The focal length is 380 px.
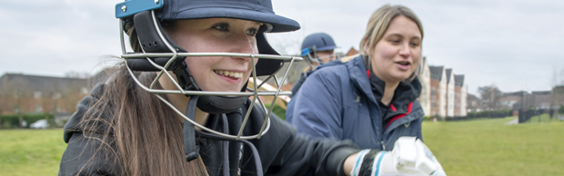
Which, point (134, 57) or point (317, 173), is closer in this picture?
point (134, 57)

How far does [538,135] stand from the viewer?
1361 centimetres

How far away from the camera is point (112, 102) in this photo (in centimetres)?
135

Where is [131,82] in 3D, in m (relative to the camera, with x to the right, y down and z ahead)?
(-0.58, -0.02, 1.46)

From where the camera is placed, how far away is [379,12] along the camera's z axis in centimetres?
266

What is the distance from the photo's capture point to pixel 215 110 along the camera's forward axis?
1.37m

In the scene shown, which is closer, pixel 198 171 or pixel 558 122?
pixel 198 171

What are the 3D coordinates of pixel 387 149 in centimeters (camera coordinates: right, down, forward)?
(69, 40, 248)

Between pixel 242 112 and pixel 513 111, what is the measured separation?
19.6ft

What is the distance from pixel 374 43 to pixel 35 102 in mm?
46186

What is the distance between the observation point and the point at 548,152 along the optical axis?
10895mm

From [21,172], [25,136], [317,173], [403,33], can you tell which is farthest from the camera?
[25,136]

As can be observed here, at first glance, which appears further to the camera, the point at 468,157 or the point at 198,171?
the point at 468,157

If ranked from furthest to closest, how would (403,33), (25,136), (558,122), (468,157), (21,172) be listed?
(25,136) → (558,122) → (468,157) → (21,172) → (403,33)

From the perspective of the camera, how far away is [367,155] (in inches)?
56.7

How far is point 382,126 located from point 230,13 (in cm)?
171

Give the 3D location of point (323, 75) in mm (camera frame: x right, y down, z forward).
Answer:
(279, -83, 2556)

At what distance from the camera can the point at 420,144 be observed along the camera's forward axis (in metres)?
1.25

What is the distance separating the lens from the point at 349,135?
2.43m

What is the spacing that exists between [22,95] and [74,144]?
43.6 m

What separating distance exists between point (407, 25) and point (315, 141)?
120 cm

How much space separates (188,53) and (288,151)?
0.75 m

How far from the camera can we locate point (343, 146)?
5.54 feet
